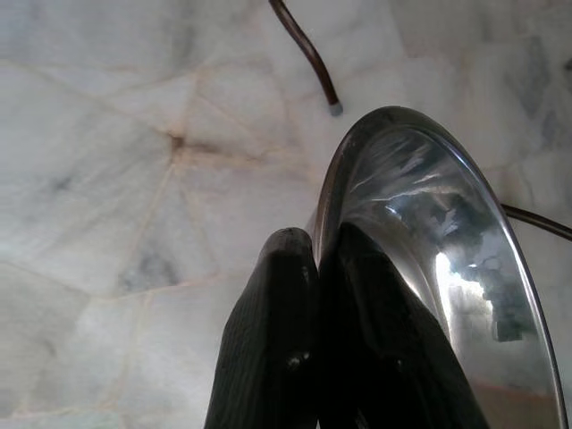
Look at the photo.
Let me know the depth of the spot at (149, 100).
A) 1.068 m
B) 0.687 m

B)

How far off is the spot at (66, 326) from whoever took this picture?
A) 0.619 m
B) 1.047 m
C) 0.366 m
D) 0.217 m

A)

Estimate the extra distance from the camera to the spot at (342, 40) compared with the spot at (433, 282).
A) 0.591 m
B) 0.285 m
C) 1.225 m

A)

